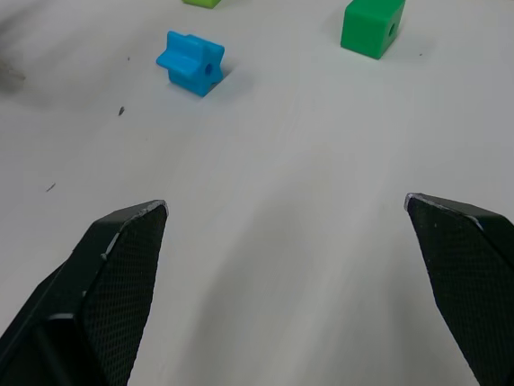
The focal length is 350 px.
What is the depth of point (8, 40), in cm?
26.9
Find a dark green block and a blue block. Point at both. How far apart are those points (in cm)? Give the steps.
Dark green block: pixel (372, 18), depth ≈ 20.5 cm
Blue block: pixel (190, 58), depth ≈ 20.4 cm
Difference in the image plane ≈ 10.9 cm
Depth difference = 20.5 − 20.4 = 0.1 cm
Straight-line distance = √(difference in the image plane² + depth difference²) = √(10.9² + 0.1²) = 10.9 cm
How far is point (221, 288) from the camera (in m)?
0.139
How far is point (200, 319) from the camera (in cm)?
13.2
